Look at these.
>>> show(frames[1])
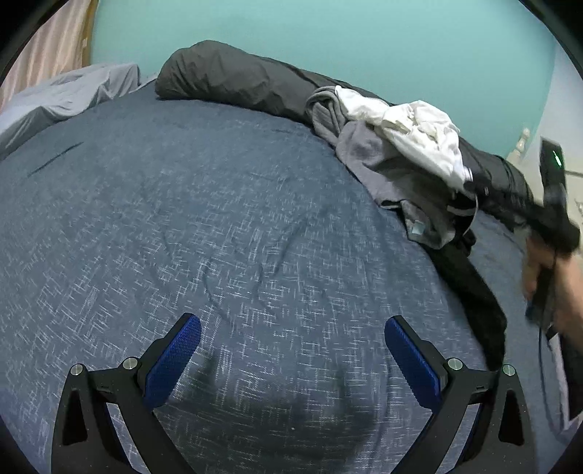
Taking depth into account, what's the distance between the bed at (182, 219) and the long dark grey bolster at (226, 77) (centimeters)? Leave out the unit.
60.1
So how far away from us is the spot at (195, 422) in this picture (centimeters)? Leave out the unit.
11.5
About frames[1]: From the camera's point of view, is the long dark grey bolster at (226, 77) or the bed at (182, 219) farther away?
long dark grey bolster
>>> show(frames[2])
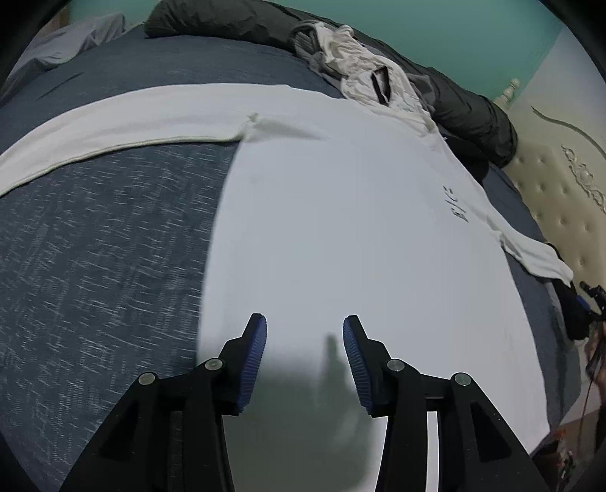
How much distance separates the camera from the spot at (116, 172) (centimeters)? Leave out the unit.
14.7
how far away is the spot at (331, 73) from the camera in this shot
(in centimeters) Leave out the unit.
48.2
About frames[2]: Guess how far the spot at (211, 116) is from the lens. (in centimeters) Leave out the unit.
21.4
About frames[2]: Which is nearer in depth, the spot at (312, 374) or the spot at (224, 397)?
spot at (224, 397)
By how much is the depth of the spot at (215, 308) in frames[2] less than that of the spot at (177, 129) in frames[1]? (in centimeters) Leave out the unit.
28.2
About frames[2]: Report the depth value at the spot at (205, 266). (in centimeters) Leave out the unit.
14.7
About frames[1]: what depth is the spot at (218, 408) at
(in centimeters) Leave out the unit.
12.8
